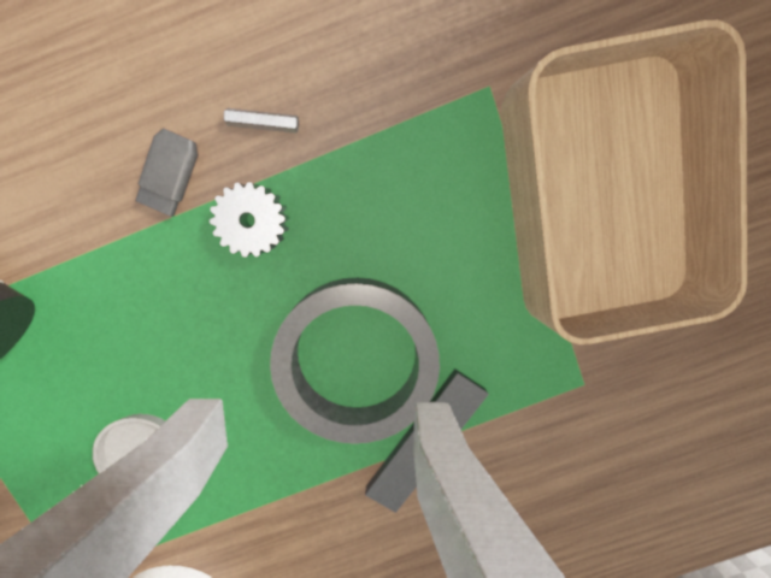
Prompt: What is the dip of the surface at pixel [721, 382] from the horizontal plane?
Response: 0 degrees

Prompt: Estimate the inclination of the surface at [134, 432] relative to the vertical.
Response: 90 degrees

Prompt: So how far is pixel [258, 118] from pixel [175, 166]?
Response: 0.05 metres

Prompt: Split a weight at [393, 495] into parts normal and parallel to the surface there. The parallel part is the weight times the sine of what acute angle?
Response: 0 degrees

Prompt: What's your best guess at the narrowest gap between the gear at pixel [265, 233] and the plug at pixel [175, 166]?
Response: 0.02 metres

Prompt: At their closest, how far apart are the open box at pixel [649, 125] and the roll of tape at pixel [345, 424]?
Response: 0.06 metres

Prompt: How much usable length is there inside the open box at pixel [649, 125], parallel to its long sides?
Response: 0.14 metres

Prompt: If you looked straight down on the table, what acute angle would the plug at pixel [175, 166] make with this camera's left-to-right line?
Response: 66 degrees

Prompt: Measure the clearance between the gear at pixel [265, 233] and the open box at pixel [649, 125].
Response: 0.13 metres

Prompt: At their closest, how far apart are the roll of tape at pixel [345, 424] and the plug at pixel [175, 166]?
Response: 0.09 metres

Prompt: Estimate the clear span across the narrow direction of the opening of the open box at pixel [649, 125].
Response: 0.10 metres

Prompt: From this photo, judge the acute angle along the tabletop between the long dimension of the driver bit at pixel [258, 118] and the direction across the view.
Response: 6 degrees

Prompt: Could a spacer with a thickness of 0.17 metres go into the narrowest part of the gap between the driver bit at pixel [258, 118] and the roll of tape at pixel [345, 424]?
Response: no

